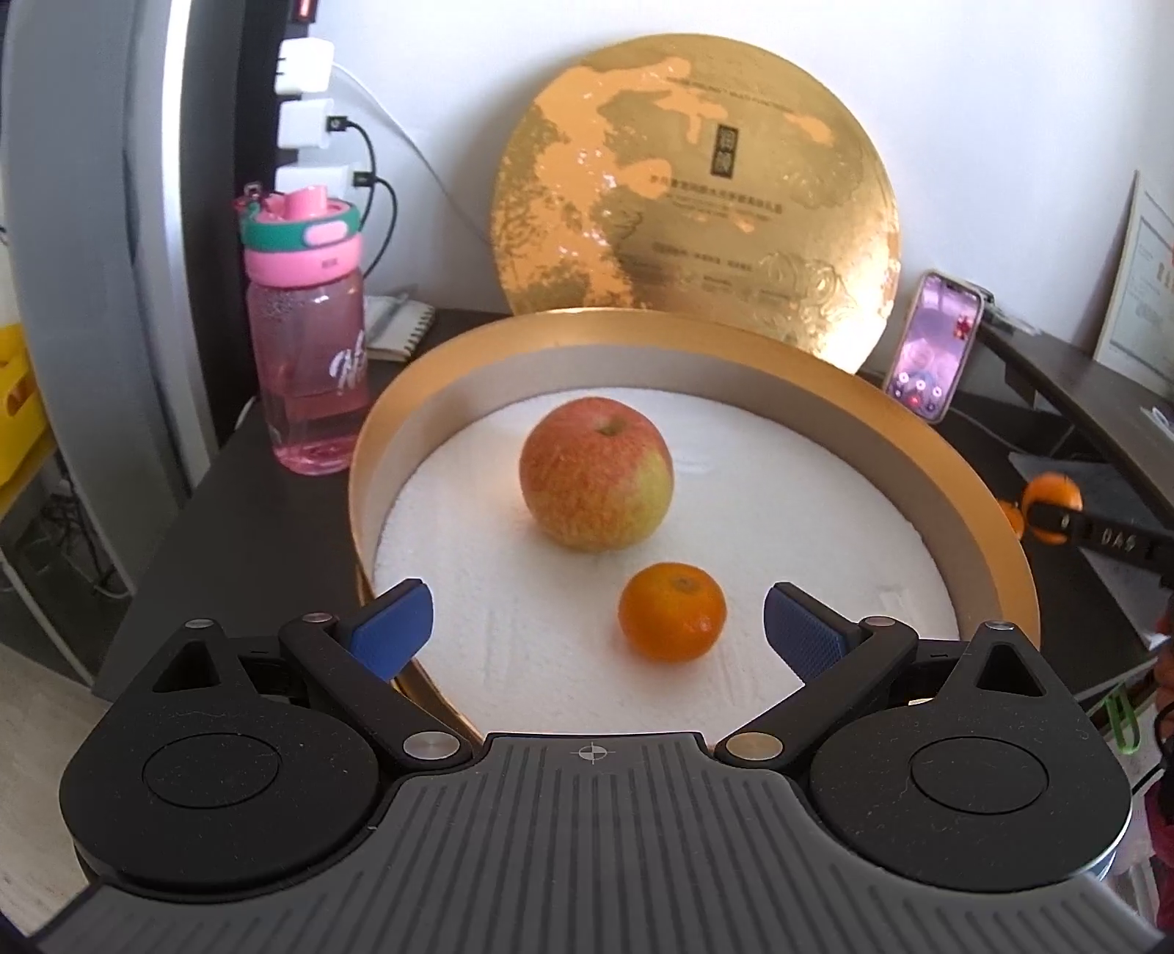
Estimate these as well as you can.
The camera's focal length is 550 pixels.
(1) the red-yellow apple at <596, 465> how wide
Solution: 0.075 m.
(2) Say which is nearer to the lens: the red-yellow apple at <596, 465> or the gold lid at <690, 173>.
Solution: The red-yellow apple.
(3) The pink bottle at <303, 243> is how far from the camera?
Solution: 0.232 m.
